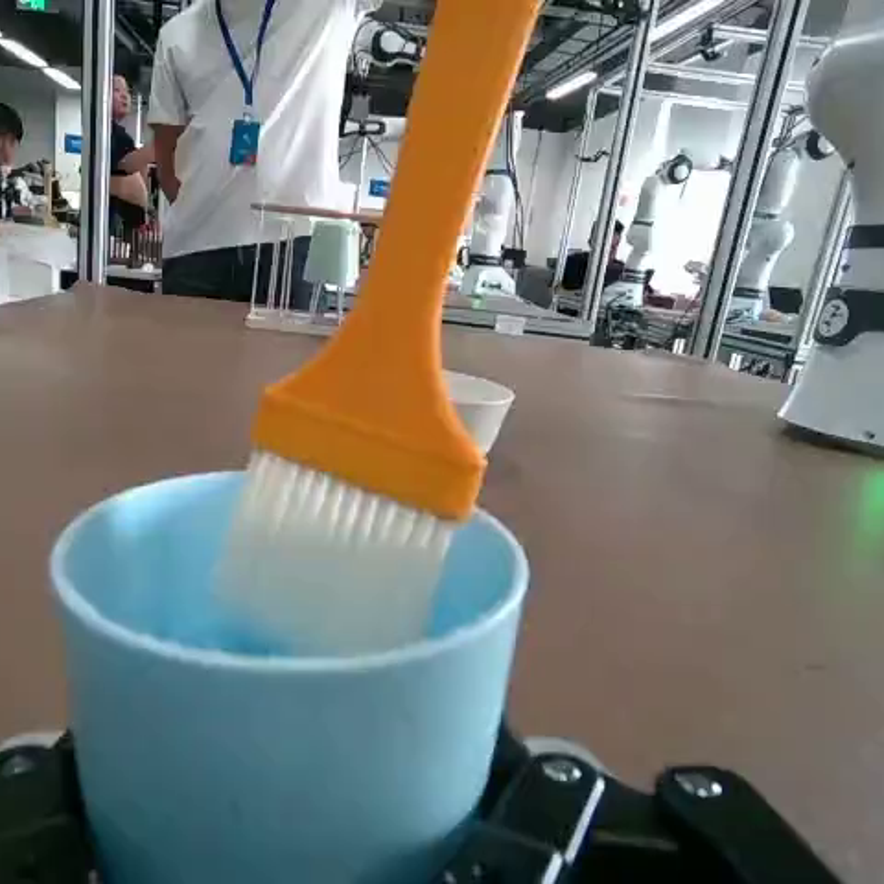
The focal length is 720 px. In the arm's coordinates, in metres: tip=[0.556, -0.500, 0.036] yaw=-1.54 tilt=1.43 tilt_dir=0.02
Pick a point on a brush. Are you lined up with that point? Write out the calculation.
Brush: at (387, 330)
Where the gripper would land if it went straight down: (289, 833)
Offset right in the picture ≈ 0.008 m
Offset up in the picture ≈ -0.026 m, ignoring height (the point only appears above the landing spot because of the viewpoint)
Picture right, in the arm's axes = (cos(yaw), sin(yaw)) = (cos(-1.54), sin(-1.54)) = (0.031, -1.000)
Picture up, in the arm's axes = (-sin(yaw), cos(yaw)) = (1.000, 0.031)
Move = offset right · picture right + offset up · picture up = 0.008 · (0.031, -1.000) + (-0.026) · (1.000, 0.031) = (-0.026, -0.009) m
Target = tip + move = (0.556, -0.500) + (-0.026, -0.009) = (0.530, -0.509) m
Length of the move = √((-0.026)² + (-0.009)²) = 0.028 m
Lined up (within 0.02 m)? 0.028 ≥ 0.02, so no
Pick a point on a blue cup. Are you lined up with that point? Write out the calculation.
Blue cup: at (286, 717)
Where the gripper would land if it went straight down: (289, 833)
Offset right in the picture ≈ 0.000 m
Offset up in the picture ≈ -0.073 m, ignoring height (the point only appears above the landing spot because of the viewpoint)
Picture right, in the arm's axes = (cos(yaw), sin(yaw)) = (cos(-1.54), sin(-1.54)) = (0.031, -1.000)
Picture up, in the arm's axes = (-sin(yaw), cos(yaw)) = (1.000, 0.031)
Move = offset right · picture right + offset up · picture up = 0.000 · (0.031, -1.000) + (-0.073) · (1.000, 0.031) = (-0.073, -0.002) m
Target = tip + move = (0.556, -0.500) + (-0.073, -0.002) = (0.483, -0.502) m
Length of the move = √((-0.073)² + (-0.002)²) = 0.073 m
Lined up (within 0.02 m)? 0.073 ≥ 0.02, so no
